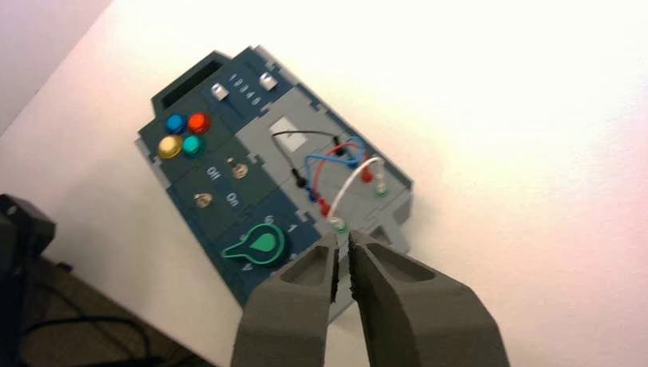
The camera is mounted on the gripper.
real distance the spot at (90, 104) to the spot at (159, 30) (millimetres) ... 200
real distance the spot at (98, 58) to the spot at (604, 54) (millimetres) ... 883
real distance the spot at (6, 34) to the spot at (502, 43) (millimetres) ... 861
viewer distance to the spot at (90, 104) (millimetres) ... 632
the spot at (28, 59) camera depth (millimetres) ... 655
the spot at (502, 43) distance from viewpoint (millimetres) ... 509
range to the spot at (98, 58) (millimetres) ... 683
